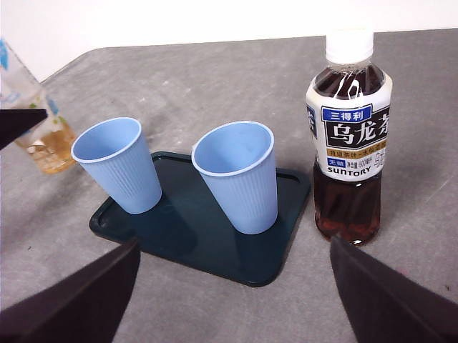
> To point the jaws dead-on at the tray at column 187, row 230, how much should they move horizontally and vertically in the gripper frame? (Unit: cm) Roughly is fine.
left by 6, down by 14
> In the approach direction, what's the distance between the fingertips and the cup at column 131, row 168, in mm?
245
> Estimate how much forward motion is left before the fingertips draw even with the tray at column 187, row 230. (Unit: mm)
232
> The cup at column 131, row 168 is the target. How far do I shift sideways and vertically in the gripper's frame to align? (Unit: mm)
left by 120, down by 60
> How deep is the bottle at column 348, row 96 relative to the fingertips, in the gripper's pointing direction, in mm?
118
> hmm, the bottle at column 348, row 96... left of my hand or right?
right
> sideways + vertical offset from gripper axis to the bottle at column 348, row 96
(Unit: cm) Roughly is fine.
right by 8, up by 4
